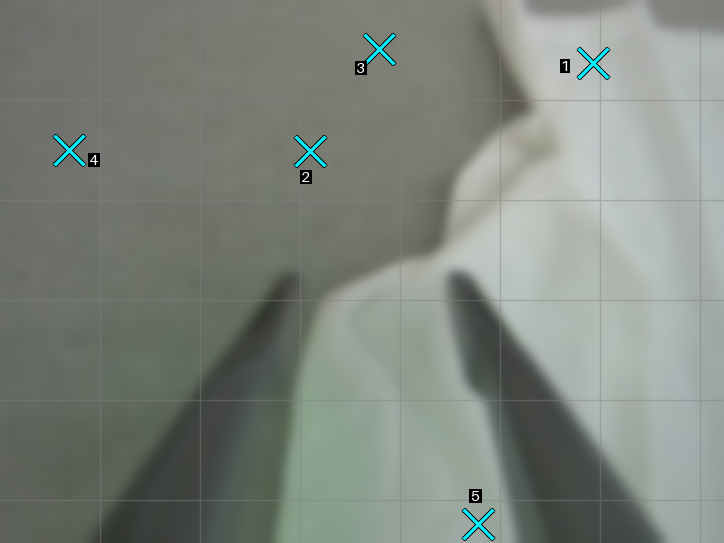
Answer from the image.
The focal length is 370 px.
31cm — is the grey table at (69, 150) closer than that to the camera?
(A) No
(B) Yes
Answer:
B
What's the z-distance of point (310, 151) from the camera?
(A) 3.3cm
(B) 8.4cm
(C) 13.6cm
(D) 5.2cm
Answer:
C
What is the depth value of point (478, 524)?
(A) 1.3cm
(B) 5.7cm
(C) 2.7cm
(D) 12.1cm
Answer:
D
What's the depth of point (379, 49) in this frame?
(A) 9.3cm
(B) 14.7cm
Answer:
B
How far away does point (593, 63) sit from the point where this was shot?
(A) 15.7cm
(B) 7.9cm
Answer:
A
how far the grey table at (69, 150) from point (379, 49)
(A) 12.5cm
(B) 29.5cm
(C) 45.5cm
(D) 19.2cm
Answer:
A
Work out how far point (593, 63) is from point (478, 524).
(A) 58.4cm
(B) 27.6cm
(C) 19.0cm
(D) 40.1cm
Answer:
C
